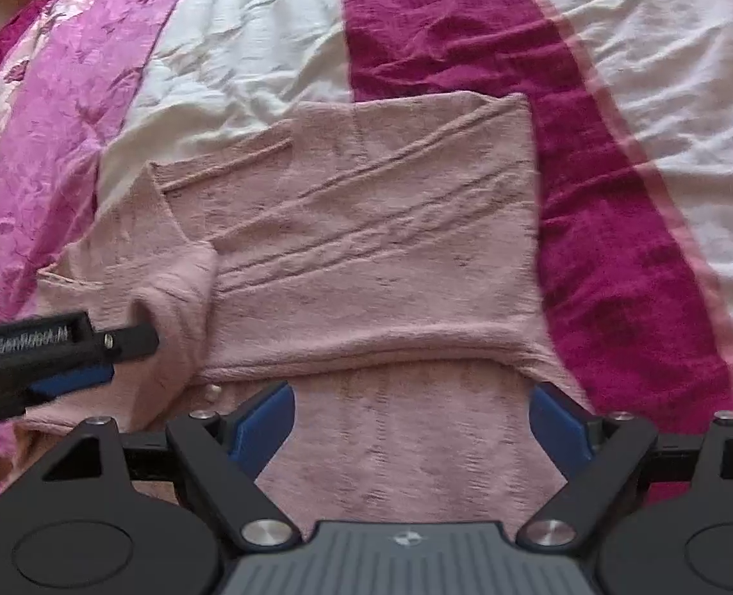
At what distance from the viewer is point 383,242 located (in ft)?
0.975

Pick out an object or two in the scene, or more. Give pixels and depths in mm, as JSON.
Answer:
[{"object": "sleeve", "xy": [181, 313], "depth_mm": 277}, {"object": "bedspread", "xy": [700, 166], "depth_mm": 230}, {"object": "pale pink knitted cardigan", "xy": [386, 262], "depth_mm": 291}]

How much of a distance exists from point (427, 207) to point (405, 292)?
0.191 feet

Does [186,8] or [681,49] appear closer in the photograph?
[681,49]

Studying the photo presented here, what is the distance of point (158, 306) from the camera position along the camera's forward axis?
0.264 metres

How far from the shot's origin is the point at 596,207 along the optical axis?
26.2cm

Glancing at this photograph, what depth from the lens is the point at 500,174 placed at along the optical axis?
0.931 ft

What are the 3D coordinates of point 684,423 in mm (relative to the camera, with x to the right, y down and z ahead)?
(146, 61, 181)

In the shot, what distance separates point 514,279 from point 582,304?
40 mm

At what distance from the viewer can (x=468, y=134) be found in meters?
0.302

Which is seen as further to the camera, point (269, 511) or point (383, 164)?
point (383, 164)

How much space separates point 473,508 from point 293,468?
0.100m

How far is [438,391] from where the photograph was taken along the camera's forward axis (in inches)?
9.68

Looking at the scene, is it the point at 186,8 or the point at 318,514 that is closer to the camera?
the point at 318,514

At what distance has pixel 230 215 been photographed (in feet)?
1.195

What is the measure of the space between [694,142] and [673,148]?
0.016m

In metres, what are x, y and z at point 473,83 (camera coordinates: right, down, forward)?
(0.078, -0.161, 0.329)

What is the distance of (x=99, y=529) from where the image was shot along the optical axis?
0.054 m
